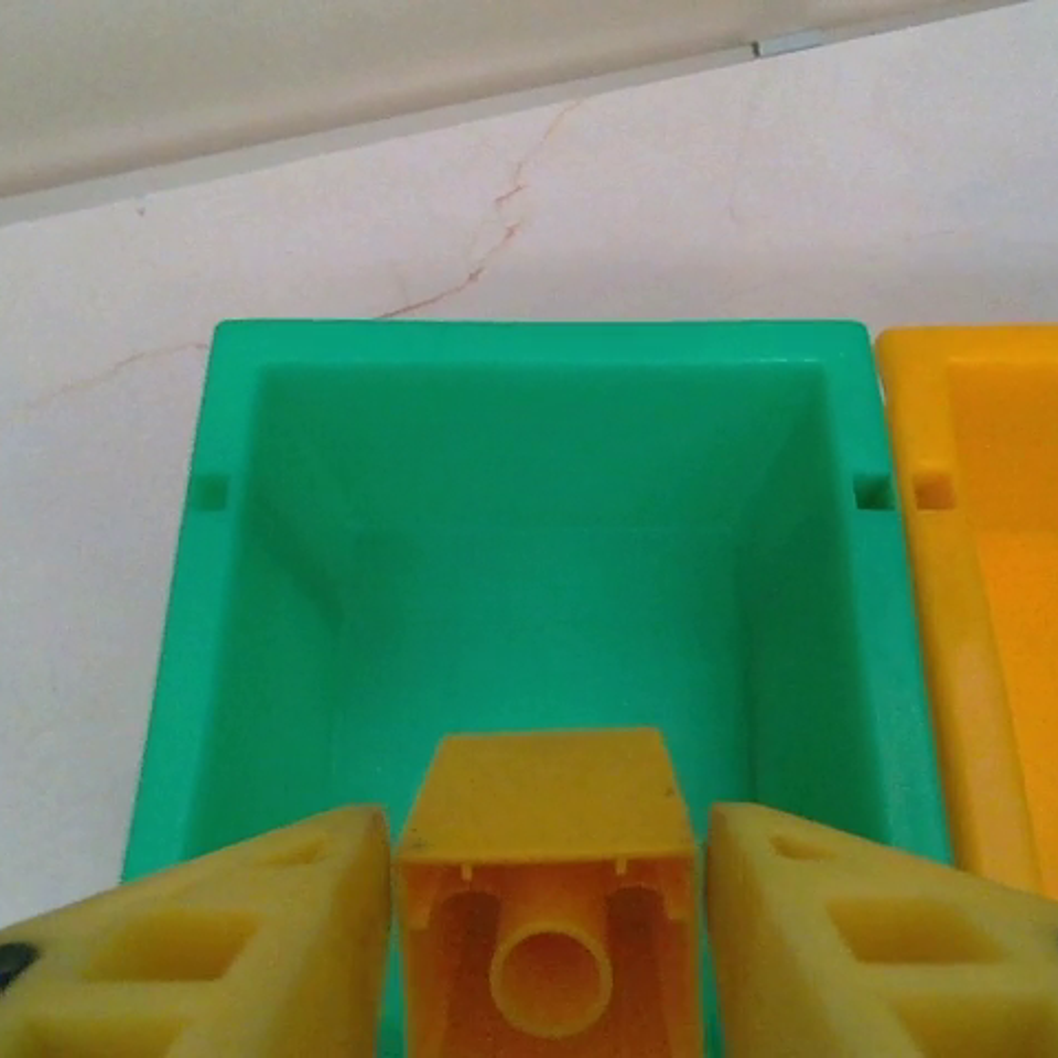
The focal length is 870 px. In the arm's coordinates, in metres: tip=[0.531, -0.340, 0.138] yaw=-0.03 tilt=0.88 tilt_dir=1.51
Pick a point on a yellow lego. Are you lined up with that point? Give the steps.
Yellow lego: pixel (536, 948)
Spot straight below the gripper: (547, 850)
Offset right in the picture: about -0.001 m
Offset up in the picture: about -0.009 m
Picture right, in the arm's axes = (cos(yaw), sin(yaw)) = (cos(-0.03), sin(-0.03)) = (1.000, -0.030)
Picture up, in the arm's axes = (-sin(yaw), cos(yaw)) = (0.030, 1.000)
Move = offset right * picture right + offset up * picture up = -0.001 * (1.000, -0.030) + (-0.009) * (0.030, 1.000) = (-0.001, -0.009) m
New position = tip + move = (0.531, -0.340) + (-0.001, -0.009) = (0.530, -0.349) m
Distance to move = sqrt((-0.001)^2 + (-0.009)^2) = 0.009 m
Lined up (within 0.02 m)? 0.009 < 0.02, so yes
